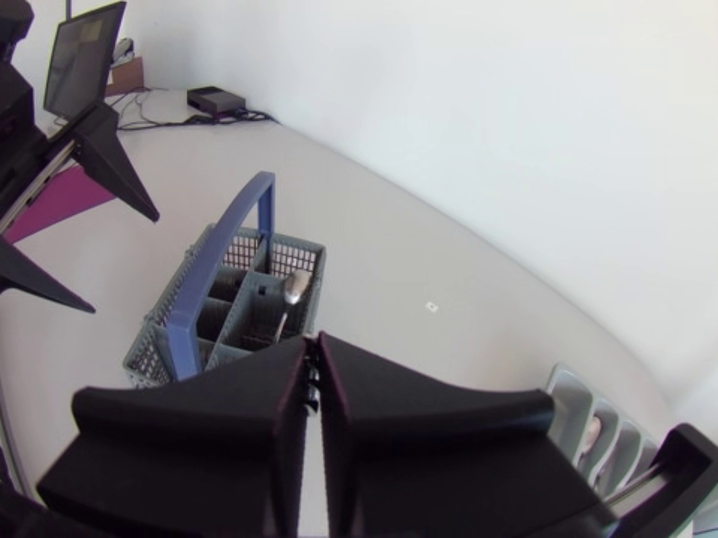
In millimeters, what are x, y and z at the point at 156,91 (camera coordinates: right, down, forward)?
(-860, -769, 1133)

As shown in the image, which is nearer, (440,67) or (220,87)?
(440,67)

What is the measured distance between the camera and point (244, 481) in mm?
33

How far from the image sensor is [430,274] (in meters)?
0.593

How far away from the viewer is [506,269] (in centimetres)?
65.7

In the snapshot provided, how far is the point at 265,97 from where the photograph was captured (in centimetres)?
98.7

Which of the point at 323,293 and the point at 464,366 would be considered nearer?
the point at 464,366

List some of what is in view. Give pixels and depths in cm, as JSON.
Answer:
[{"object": "spoon", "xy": [292, 292], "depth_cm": 35.9}]

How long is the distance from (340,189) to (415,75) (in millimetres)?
312

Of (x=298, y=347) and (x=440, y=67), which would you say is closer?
(x=298, y=347)

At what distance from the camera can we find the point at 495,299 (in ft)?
1.910

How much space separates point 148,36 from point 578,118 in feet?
7.110

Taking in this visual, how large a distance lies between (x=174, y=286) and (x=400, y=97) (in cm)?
63.5

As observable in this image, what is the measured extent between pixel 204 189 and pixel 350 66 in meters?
0.471

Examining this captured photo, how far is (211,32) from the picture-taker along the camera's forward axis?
3.324 feet

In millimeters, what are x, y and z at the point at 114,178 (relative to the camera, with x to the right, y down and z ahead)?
(-156, -58, 172)

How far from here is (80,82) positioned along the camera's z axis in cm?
63.2

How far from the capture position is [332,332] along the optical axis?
1.513 feet
